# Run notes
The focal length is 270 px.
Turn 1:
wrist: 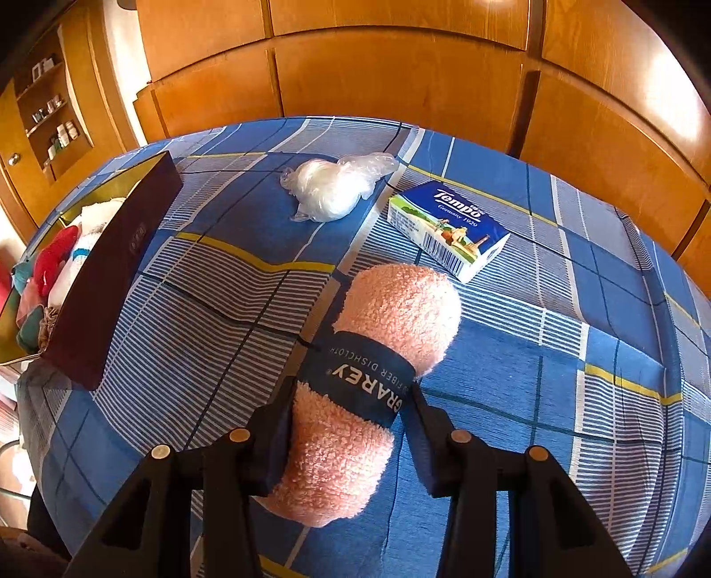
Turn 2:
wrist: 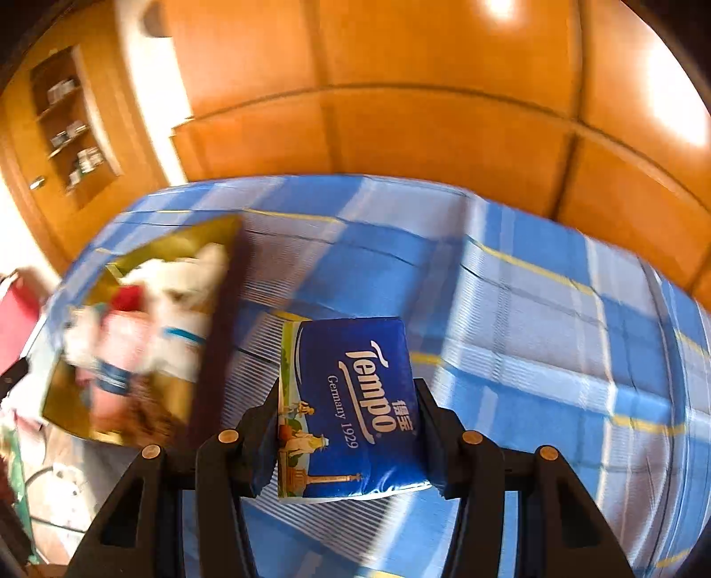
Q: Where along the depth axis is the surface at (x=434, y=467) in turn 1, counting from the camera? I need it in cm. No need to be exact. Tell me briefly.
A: I'd estimate 7 cm.
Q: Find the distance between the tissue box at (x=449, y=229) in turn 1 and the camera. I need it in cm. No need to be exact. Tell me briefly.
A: The camera is 15 cm from the tissue box at (x=449, y=229) in turn 1.
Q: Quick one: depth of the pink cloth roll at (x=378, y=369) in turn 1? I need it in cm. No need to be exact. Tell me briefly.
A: Its depth is about 10 cm.
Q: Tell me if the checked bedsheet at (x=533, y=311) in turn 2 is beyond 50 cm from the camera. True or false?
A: False.
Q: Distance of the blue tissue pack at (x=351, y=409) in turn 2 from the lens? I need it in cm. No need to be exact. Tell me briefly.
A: Approximately 9 cm.
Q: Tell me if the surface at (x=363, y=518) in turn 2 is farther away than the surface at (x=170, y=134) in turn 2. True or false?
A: False.
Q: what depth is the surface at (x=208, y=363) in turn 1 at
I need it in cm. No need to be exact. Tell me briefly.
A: That's 14 cm.
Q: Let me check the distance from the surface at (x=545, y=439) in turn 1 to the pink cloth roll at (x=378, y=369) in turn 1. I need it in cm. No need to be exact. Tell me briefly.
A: Just about 11 cm.
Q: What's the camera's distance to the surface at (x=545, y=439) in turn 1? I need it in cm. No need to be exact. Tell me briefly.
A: 11 cm, roughly.
